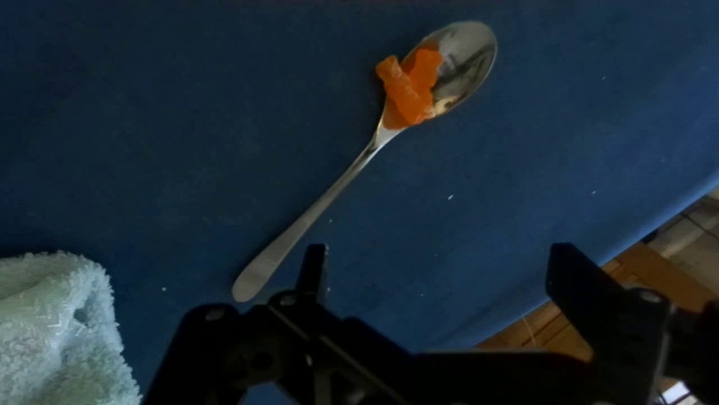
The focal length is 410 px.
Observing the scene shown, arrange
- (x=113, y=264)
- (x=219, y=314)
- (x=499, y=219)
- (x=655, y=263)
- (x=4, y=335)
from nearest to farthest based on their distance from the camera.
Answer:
(x=219, y=314) → (x=4, y=335) → (x=113, y=264) → (x=499, y=219) → (x=655, y=263)

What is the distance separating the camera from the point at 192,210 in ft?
0.633

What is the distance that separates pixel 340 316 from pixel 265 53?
14.7 cm

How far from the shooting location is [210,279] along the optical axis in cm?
21.2

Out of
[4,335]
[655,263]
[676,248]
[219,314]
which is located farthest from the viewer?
[676,248]

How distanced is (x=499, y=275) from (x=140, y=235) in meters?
0.198

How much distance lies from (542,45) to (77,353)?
24.8 centimetres

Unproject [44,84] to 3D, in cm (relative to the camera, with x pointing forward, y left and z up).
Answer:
(15.9, 12.2, 4.7)

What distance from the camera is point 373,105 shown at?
0.613ft

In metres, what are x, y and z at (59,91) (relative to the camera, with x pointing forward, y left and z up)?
(0.161, 0.118, 0.044)

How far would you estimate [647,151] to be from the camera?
0.229 m

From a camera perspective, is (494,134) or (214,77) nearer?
(214,77)

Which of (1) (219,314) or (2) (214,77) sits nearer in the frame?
(1) (219,314)

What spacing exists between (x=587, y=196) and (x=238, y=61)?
199 millimetres

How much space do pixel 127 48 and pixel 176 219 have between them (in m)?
0.076

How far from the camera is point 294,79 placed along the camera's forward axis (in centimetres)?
17.5

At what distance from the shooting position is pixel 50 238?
0.612 feet

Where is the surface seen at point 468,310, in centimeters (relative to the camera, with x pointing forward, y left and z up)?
(25.9, -6.7, -6.6)

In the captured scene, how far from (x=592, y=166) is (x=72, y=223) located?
0.261 meters

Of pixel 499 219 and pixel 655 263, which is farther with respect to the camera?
pixel 655 263

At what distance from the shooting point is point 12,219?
0.180 metres

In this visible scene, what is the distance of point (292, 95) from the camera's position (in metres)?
0.178

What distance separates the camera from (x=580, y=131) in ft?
0.705
